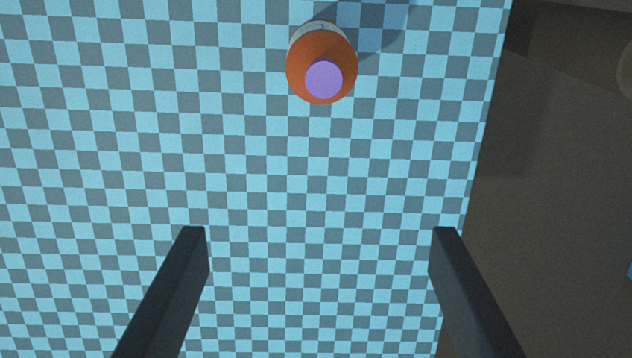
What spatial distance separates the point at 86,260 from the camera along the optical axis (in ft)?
1.921

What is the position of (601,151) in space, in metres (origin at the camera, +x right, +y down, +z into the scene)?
(0.923, -0.090, 1.408)

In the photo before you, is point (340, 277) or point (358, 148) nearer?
point (358, 148)

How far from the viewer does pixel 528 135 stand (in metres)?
1.378

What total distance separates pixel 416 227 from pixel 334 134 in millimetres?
171

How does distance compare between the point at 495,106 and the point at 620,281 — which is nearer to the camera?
the point at 495,106

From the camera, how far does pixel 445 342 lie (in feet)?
5.771

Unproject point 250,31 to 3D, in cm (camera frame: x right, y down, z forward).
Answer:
(-7.0, -15.7, 46.4)

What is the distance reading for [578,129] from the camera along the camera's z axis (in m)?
1.373

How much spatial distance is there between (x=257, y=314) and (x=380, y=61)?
1.288 ft

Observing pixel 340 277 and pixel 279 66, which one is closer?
pixel 279 66

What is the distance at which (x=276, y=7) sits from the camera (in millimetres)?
454

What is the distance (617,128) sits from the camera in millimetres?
1375

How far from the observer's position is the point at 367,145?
523 mm

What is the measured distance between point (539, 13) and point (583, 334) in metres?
1.594

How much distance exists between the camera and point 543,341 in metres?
1.770

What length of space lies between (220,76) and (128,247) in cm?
26.7
